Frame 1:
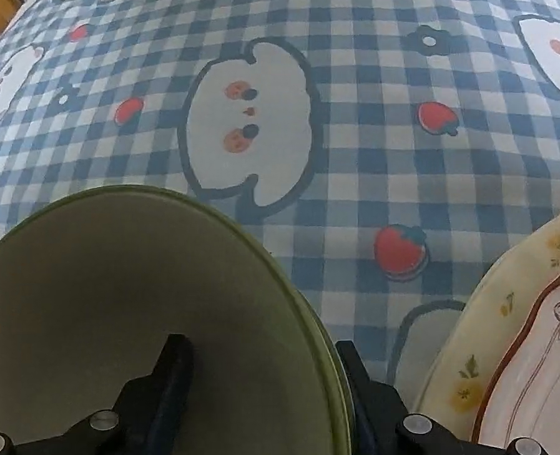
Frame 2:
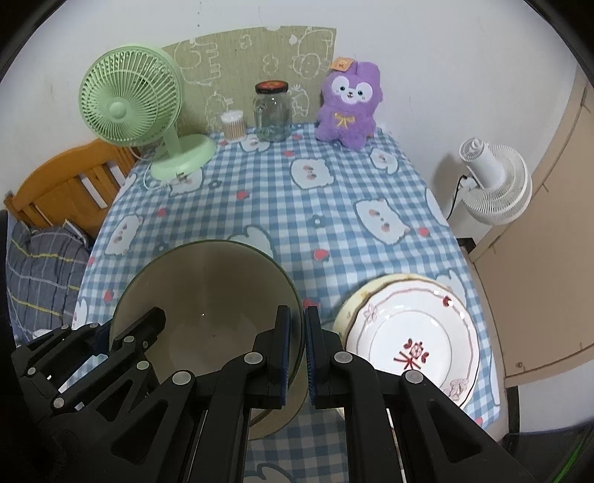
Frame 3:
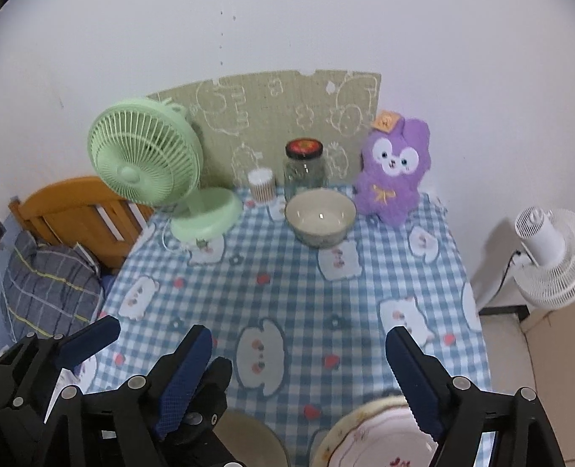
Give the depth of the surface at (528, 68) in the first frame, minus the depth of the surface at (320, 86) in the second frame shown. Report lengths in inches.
-10.2 inches
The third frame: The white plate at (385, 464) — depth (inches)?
About 7.8 inches
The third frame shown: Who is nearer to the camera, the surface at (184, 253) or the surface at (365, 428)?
The surface at (365, 428)
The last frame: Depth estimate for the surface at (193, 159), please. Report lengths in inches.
About 14.3 inches
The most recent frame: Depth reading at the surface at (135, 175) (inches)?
About 13.6 inches
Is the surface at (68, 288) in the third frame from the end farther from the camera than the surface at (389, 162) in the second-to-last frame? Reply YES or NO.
NO
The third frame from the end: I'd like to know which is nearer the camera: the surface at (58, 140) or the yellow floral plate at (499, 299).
The yellow floral plate at (499, 299)
